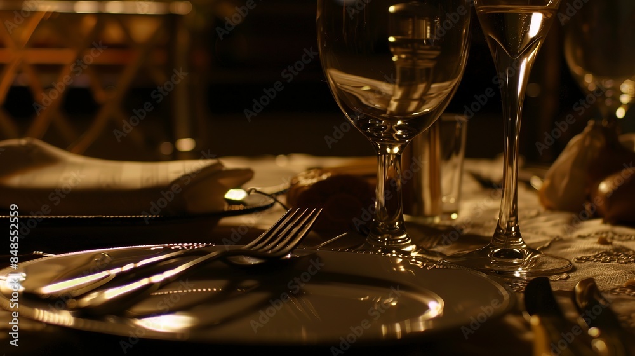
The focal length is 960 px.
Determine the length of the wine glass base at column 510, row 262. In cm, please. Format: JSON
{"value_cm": 6.9}
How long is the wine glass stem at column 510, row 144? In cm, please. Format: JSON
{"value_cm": 10.6}
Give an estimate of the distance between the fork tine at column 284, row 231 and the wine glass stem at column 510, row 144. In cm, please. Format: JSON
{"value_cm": 14.0}
